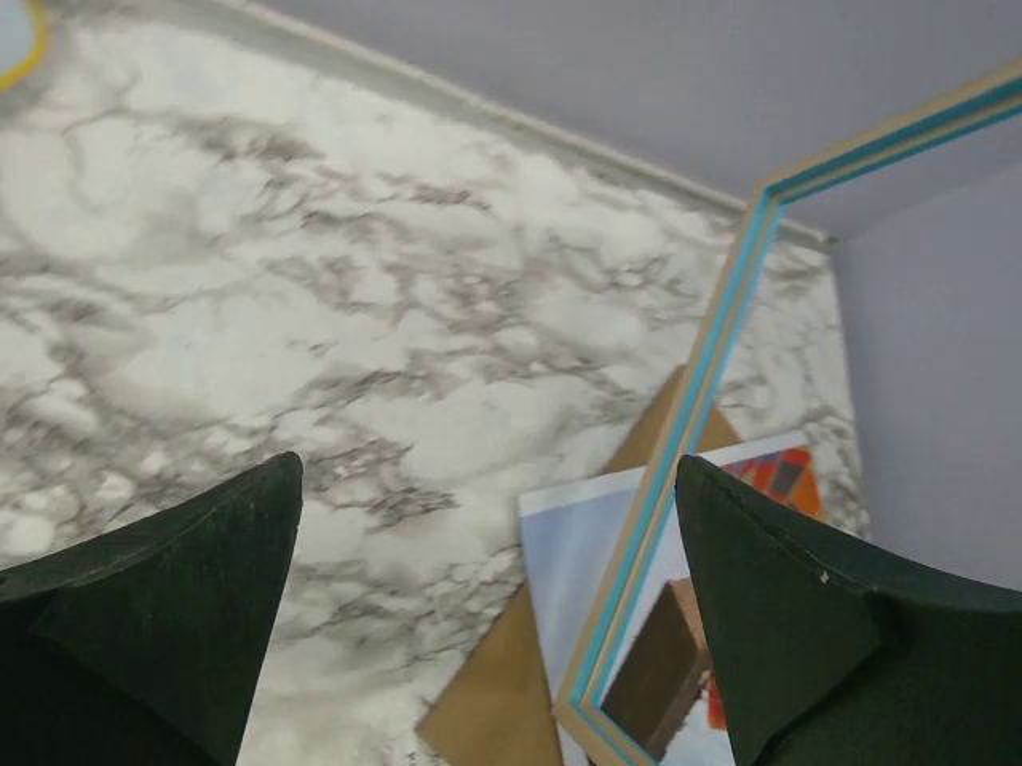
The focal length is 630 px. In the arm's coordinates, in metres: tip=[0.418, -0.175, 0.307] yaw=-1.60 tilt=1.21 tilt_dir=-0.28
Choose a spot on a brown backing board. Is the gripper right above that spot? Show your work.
Brown backing board: pixel (491, 718)
Where the gripper would land: (247, 522)
Gap right in the image ~ 0.177 m
Gap up in the image ~ -0.133 m
Image right, in the arm's axes = (cos(yaw), sin(yaw)) = (cos(-1.60), sin(-1.60)) = (-0.029, -1.000)
Image up, in the arm's axes = (-sin(yaw), cos(yaw)) = (1.000, -0.029)
Move = gap right * image right + gap up * image up = 0.177 * (-0.029, -1.000) + (-0.133) * (1.000, -0.029) = (-0.138, -0.173) m
Goal = tip + move = (0.418, -0.175) + (-0.138, -0.173) = (0.280, -0.348) m
Length of the move = sqrt((-0.138)**2 + (-0.173)**2) = 0.221 m
Lined up (within 0.02 m)? 0.221 >= 0.02, so no
